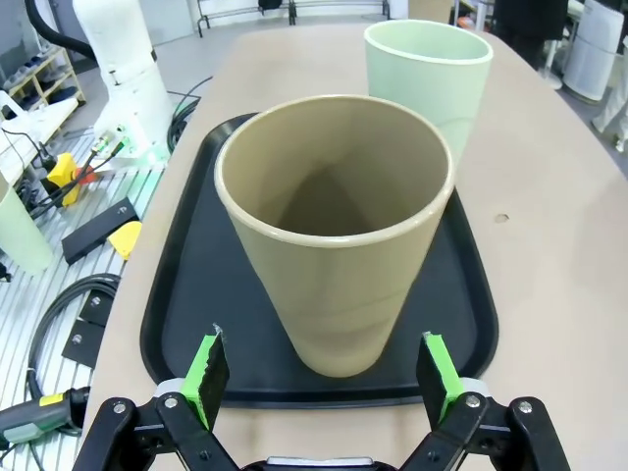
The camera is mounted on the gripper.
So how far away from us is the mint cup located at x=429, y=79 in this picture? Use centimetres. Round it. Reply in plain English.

Along the camera's viewing axis, the mint cup located at x=429, y=79 is 18 centimetres out.

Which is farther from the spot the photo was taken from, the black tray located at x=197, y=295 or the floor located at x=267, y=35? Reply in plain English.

Measured from the camera, the farther of the black tray located at x=197, y=295 and the floor located at x=267, y=35 is the floor.

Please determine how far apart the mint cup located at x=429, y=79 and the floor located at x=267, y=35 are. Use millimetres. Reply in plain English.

In the real scene, the mint cup located at x=429, y=79 and the floor located at x=267, y=35 are separated by 622 millimetres, point to point.

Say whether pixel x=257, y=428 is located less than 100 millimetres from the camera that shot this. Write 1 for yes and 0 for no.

0

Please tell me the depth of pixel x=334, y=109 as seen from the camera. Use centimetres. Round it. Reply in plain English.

Pixel x=334, y=109 sits 15 centimetres from the camera.

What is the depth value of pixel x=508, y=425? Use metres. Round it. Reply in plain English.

The camera is separated from pixel x=508, y=425 by 0.08 metres.

